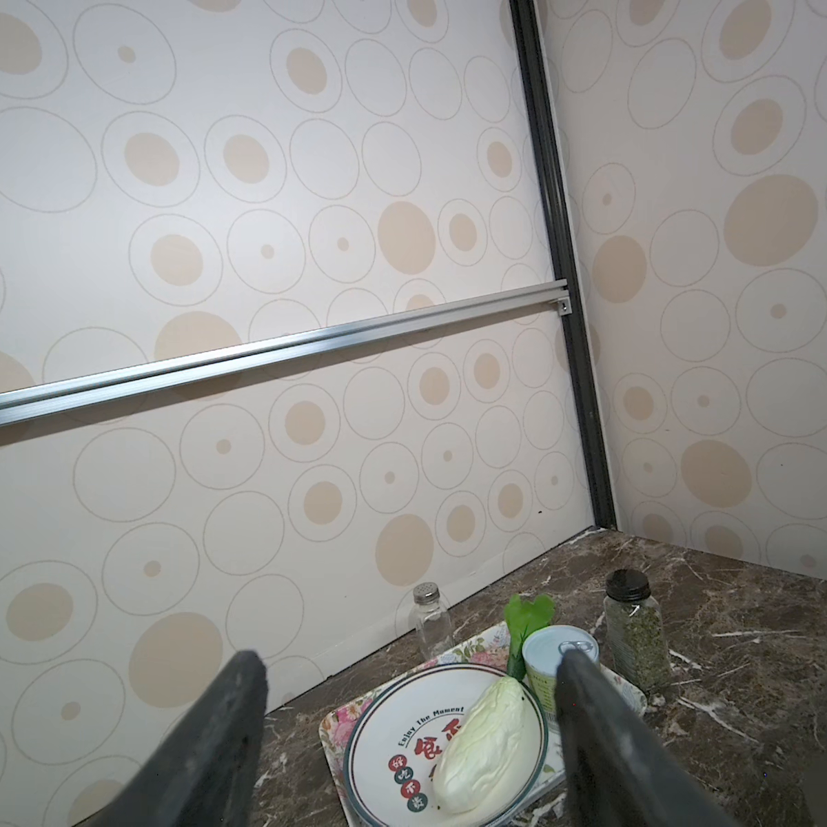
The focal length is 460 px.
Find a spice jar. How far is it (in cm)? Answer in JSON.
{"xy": [639, 647], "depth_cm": 47.2}
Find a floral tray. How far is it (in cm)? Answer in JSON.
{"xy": [488, 647], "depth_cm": 59.5}
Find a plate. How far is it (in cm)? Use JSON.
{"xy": [409, 721], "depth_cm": 49.5}
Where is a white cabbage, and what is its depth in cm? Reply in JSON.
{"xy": [478, 753], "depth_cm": 39.4}
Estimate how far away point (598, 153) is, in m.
0.79
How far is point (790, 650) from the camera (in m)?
0.48
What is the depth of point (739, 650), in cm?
50.0
